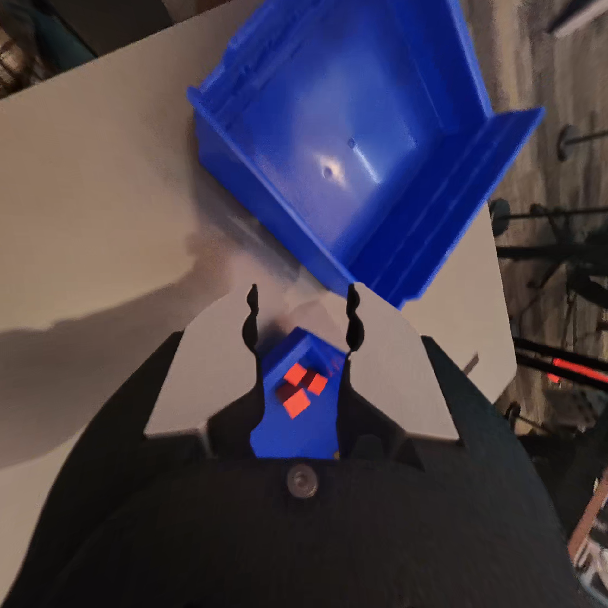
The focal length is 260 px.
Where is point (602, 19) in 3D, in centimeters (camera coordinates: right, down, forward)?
(218.8, -208.6, 187.2)

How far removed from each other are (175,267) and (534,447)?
254.3cm

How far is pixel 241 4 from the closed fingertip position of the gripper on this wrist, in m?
0.248

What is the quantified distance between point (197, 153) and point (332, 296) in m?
0.195

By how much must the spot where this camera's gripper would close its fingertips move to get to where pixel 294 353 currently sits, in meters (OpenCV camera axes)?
(-0.008, 0.056, 0.096)

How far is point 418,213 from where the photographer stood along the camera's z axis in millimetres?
285

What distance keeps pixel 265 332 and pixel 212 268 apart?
0.087 metres

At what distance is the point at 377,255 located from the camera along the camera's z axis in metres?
0.289

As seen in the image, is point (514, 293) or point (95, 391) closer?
point (95, 391)

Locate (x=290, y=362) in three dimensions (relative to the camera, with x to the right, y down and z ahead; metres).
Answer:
(-0.012, 0.055, 0.239)

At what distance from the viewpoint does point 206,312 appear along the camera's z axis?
102mm

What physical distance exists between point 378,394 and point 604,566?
199.8 cm

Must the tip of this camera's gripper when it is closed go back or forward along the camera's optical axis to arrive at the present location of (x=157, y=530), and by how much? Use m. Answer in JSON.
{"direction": "back", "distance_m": 0.101}

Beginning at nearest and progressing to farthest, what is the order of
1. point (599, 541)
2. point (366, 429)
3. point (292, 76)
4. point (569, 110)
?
1. point (366, 429)
2. point (292, 76)
3. point (599, 541)
4. point (569, 110)

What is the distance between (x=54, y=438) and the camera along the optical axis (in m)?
0.207

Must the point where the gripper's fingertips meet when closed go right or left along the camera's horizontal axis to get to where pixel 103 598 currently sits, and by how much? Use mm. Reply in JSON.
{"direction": "left", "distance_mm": 28}

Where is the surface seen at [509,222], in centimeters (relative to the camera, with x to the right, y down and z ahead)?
(147.8, -58.3, 183.0)

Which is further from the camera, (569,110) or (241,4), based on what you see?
(569,110)

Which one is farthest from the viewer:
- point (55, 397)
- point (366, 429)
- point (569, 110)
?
point (569, 110)

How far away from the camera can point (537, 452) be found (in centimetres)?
175.5

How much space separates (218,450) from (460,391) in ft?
0.224

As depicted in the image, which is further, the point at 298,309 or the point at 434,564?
the point at 298,309

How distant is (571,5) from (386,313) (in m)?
0.177

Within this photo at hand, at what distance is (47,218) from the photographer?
0.589 feet

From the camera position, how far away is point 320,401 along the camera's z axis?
0.332 metres

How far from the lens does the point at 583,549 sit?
1100 mm

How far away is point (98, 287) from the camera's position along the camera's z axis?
20.1 cm
